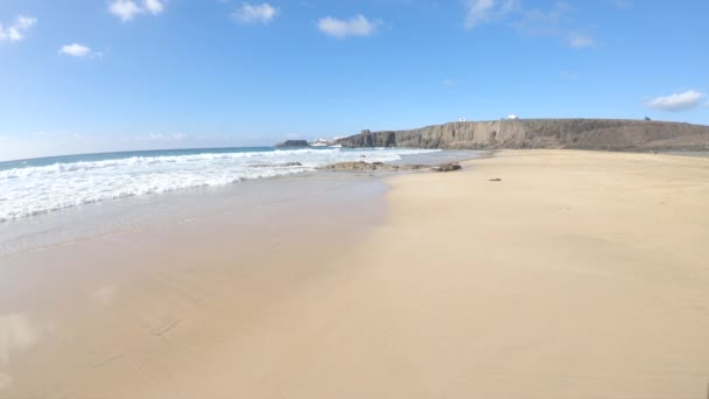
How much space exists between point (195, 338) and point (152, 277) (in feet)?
5.96

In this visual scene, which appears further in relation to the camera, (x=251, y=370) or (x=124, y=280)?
(x=124, y=280)

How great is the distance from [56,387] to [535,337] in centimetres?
358

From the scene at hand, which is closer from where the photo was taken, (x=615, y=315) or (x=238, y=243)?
(x=615, y=315)

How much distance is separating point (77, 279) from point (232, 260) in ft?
6.15

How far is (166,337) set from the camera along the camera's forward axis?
273cm

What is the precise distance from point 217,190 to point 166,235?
6.12 metres

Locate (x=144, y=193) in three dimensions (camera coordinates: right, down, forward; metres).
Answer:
(-7.43, -0.23, 11.00)

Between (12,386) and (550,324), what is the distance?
4.17 meters

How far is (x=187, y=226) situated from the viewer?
21.0 feet

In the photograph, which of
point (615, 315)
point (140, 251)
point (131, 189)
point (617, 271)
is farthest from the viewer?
point (131, 189)

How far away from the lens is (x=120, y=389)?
7.16 feet

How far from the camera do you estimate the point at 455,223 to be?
6.29m

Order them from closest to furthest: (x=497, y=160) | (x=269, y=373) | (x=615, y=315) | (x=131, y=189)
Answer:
(x=269, y=373)
(x=615, y=315)
(x=131, y=189)
(x=497, y=160)

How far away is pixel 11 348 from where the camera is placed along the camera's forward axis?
2670 millimetres

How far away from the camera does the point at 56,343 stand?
271cm

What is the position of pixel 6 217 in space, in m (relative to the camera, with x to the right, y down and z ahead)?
(-8.21, 0.43, 7.34)

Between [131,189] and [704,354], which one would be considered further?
[131,189]

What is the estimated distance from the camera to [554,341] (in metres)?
2.46

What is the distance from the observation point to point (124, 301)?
3.41m

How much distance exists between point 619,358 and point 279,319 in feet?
8.93

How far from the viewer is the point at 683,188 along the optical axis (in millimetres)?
8945

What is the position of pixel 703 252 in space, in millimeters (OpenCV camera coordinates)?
(4761, 723, 4246)
